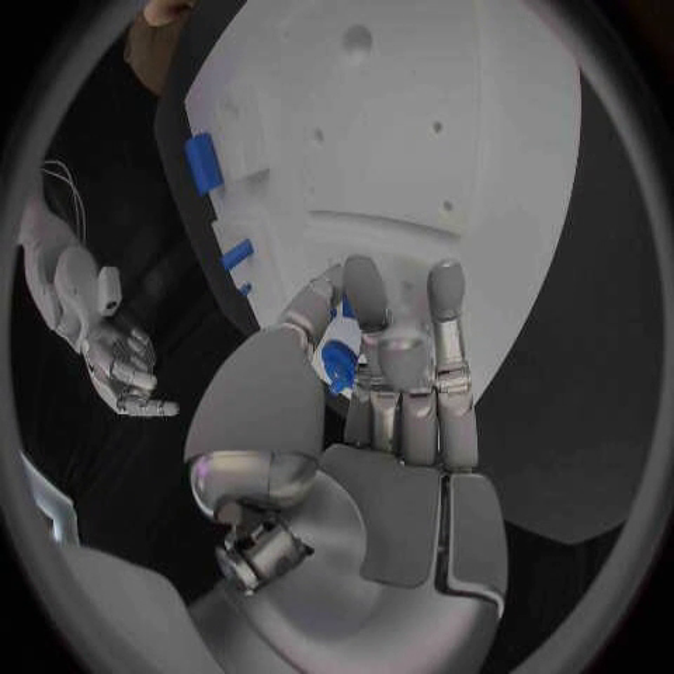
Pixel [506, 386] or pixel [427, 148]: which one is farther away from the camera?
pixel [506, 386]
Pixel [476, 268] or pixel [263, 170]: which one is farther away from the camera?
pixel [263, 170]
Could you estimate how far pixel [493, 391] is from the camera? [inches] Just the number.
4.8
